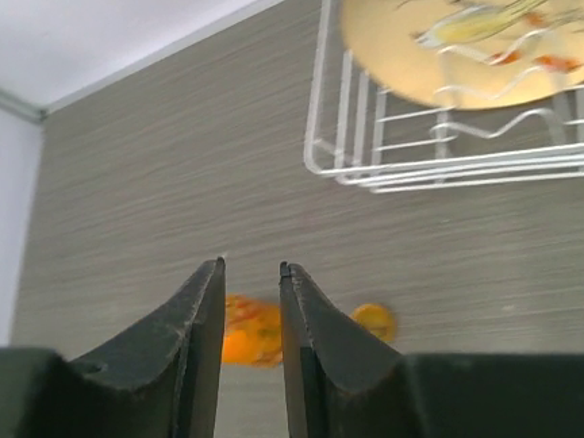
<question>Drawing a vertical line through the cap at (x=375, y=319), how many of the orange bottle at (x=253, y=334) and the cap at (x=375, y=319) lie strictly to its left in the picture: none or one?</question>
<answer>one</answer>
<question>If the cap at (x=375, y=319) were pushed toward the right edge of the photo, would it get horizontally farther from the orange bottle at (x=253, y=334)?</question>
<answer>yes</answer>
